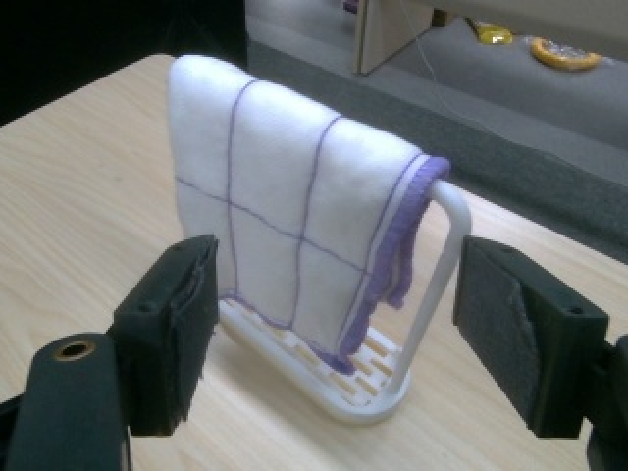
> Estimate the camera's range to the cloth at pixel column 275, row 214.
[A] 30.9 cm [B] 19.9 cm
B
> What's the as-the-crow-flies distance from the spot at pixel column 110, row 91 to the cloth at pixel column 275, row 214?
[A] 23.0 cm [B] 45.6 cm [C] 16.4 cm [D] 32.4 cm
B
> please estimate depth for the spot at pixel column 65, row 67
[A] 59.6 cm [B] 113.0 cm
B
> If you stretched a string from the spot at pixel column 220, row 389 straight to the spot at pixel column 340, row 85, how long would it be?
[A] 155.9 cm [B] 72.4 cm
A
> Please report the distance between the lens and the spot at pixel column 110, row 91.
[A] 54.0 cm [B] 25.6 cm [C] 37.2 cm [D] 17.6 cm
A
